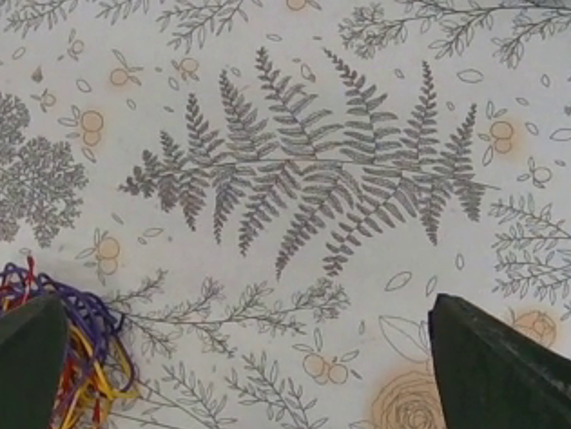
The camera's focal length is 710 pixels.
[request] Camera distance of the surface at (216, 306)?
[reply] About 30.8cm.
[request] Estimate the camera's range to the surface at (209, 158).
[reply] About 31.7cm.
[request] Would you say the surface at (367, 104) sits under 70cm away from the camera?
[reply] Yep.
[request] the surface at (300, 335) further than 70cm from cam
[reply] Nope.
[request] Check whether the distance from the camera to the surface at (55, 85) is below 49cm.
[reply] Yep.
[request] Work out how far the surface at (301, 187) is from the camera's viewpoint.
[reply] About 30.9cm.
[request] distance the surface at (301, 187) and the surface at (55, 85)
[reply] About 12.8cm.
